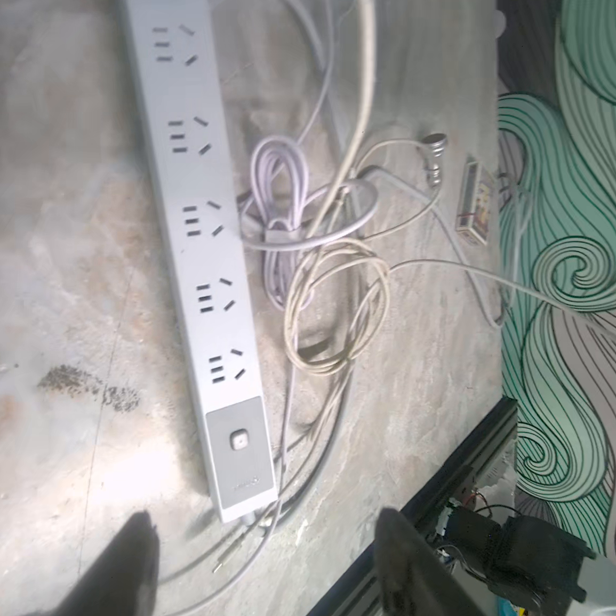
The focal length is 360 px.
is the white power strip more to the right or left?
Left

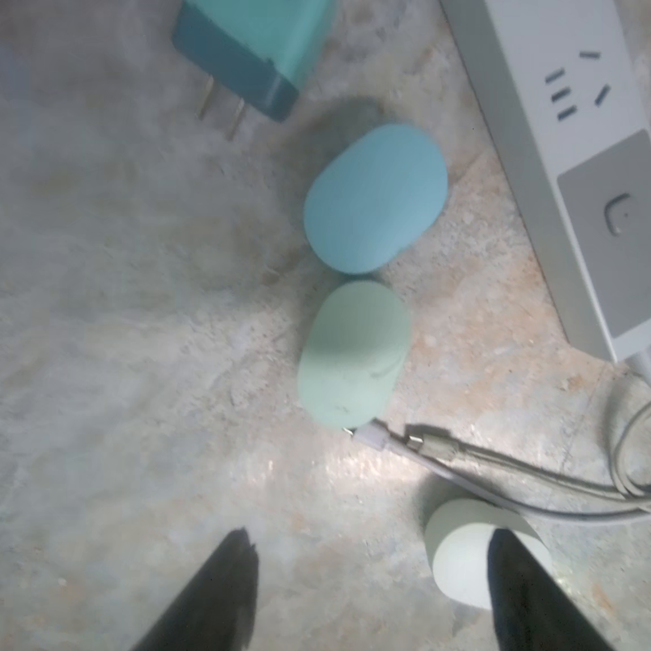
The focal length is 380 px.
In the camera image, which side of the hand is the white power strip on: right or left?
Right

